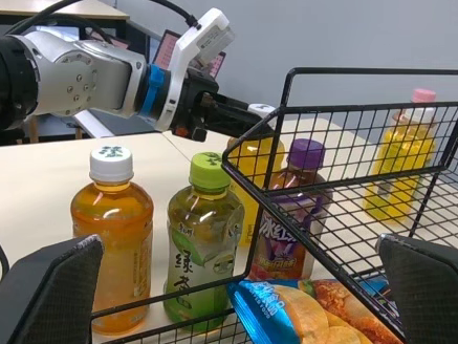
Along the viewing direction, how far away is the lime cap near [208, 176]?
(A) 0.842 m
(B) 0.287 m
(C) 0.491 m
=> B
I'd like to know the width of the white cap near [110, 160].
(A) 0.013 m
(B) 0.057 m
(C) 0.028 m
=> C
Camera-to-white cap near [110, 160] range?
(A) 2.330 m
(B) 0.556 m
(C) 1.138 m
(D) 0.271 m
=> D
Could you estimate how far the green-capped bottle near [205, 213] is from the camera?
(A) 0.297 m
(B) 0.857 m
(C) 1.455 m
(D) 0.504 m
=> A
